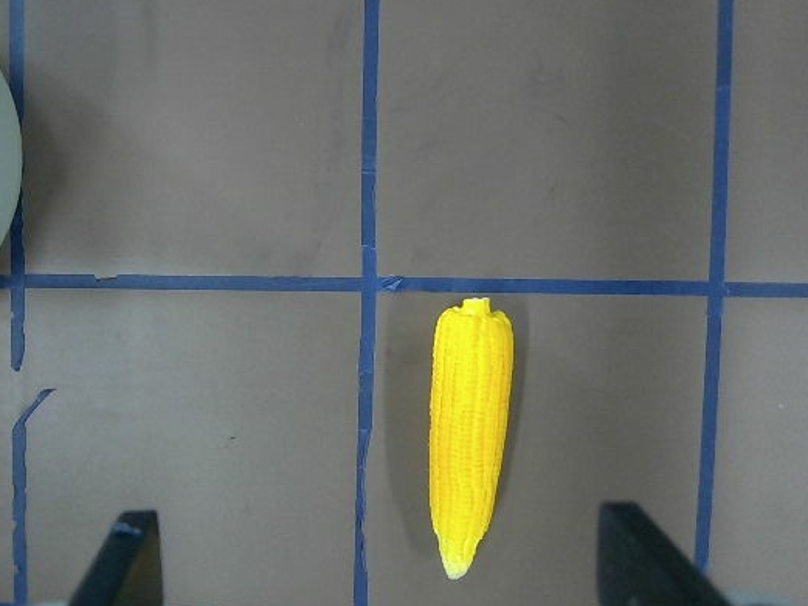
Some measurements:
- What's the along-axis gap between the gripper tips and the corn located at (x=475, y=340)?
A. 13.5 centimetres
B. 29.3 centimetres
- B.
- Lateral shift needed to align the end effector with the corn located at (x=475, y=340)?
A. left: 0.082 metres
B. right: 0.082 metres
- B.
